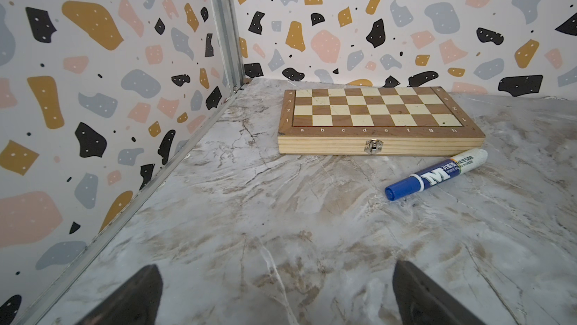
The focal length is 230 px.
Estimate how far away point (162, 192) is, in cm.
28.0
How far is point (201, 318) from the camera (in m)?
0.178
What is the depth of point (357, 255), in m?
0.204
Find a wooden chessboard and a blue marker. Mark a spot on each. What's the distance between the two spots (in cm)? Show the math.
Wooden chessboard: at (414, 118), depth: about 30.0 cm
Blue marker: at (461, 163), depth: about 25.1 cm
Gap in the image plane: about 5.5 cm
Depth gap = 30.0 - 25.1 = 4.9 cm
Distance = sqrt(gap in the image plane^2 + depth gap^2) = sqrt(5.5^2 + 4.9^2) = 7.4 cm
